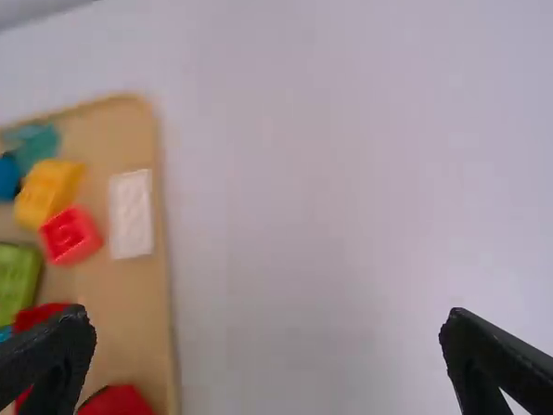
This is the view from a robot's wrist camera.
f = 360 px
1. If we only count the gripper's forward direction, how far is the red brick at pixel <71, 235> from the fingertips?
About 14.9 cm.
2. From the jaws, how far left or right is the red brick at pixel <71, 235>?
Left by 13.8 cm.
3. Does the yellow brick at pixel <48, 193> appear on the right-hand side relative to the gripper? Reply YES or NO.
NO.
4. Still short of the yellow brick at pixel <48, 193> after the jaws advance 30 cm straight ahead? Reply YES or NO.
NO.
